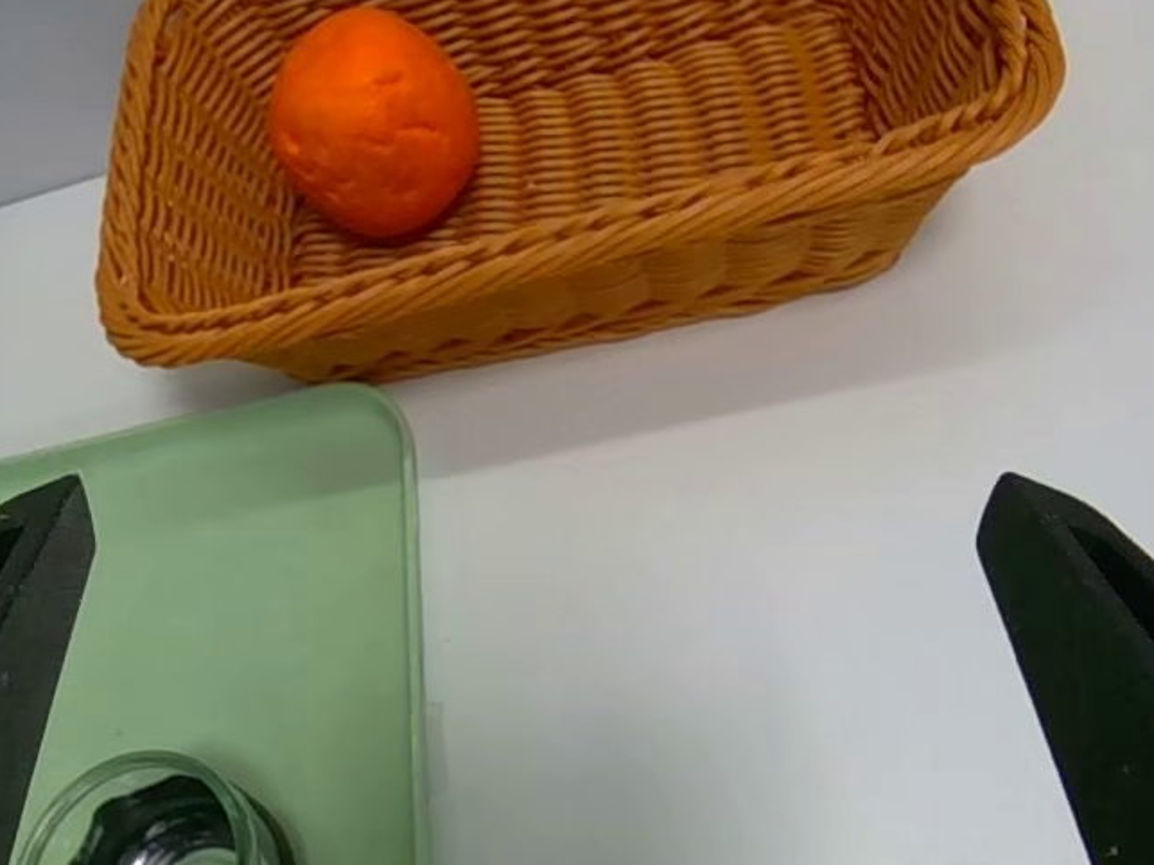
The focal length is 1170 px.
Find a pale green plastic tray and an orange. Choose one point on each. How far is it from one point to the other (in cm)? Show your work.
Pale green plastic tray: pixel (243, 666), depth ≈ 40.6 cm
Orange: pixel (370, 96), depth ≈ 39.4 cm
Gap across the image ≈ 19.9 cm
Depth gap = 40.6 - 39.4 = 1.2 cm
Total distance = sqrt(gap across the image^2 + depth gap^2) = sqrt(19.9^2 + 1.2^2) = 19.9 cm
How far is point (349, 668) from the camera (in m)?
0.395
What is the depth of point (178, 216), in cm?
42.3
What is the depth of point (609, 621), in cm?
37.7
